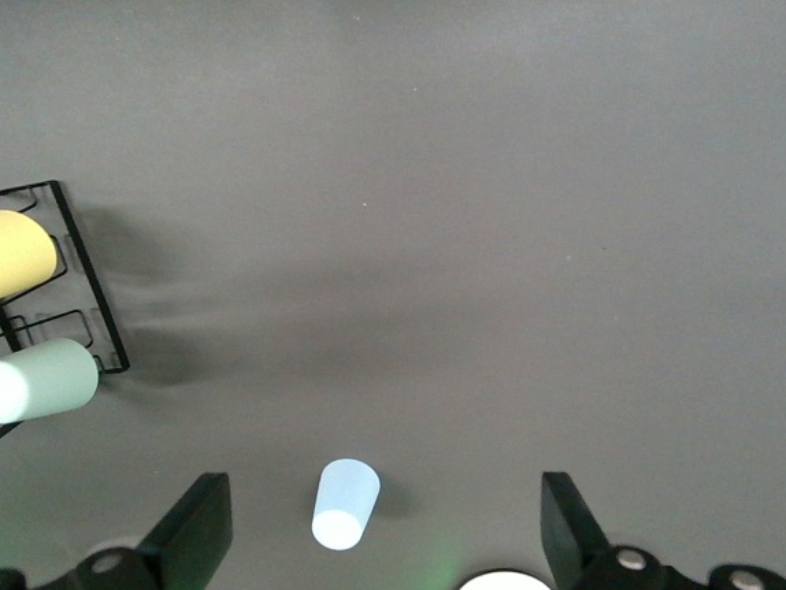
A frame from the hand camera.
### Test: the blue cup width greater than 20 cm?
no

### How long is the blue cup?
about 10.6 cm

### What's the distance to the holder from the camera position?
about 60.1 cm

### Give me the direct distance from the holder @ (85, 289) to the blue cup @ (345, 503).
about 38.3 cm

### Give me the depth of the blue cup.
about 59.1 cm

